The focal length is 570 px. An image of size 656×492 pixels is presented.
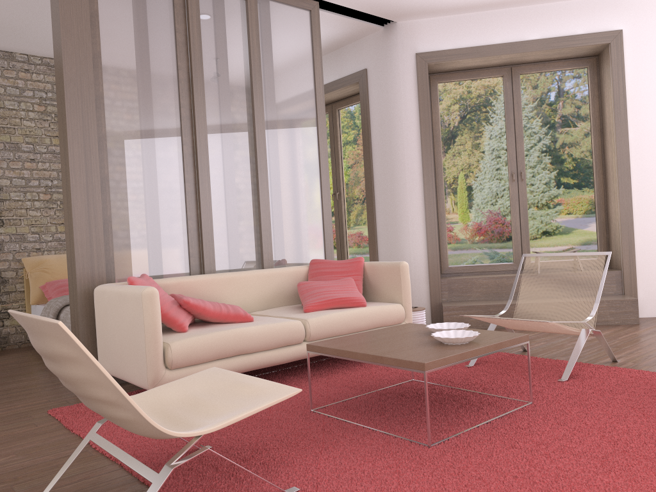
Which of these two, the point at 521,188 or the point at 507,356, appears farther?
the point at 521,188

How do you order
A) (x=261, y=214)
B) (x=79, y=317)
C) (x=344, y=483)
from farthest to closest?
(x=261, y=214)
(x=79, y=317)
(x=344, y=483)

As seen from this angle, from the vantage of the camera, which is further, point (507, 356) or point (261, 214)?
point (261, 214)

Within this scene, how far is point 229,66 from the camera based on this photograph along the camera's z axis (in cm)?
479

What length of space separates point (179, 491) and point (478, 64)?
5.36 metres

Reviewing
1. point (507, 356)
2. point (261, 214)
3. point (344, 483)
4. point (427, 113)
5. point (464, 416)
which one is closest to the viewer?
point (344, 483)

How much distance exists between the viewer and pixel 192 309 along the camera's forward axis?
3.67m

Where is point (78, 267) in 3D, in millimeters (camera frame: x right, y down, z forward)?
(-1708, 147, 3889)

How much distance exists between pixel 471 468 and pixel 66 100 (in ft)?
11.2

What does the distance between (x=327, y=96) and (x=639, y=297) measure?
4166 mm

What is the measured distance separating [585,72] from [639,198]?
1497mm

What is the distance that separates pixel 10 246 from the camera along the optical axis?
617 cm

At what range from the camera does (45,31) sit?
18.8 feet

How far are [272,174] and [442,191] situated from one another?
2227mm

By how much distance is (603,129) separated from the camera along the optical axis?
237 inches

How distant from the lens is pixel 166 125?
4467mm

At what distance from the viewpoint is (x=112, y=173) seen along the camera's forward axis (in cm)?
418

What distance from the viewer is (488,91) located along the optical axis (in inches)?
247

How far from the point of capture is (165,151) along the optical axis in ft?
14.6

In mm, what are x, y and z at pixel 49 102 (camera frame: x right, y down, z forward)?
(-3172, -1631, 6473)

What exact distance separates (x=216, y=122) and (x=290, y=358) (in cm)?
211

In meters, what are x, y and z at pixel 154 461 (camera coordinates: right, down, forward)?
(-0.77, 0.96, 2.52)

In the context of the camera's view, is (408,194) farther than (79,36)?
Yes
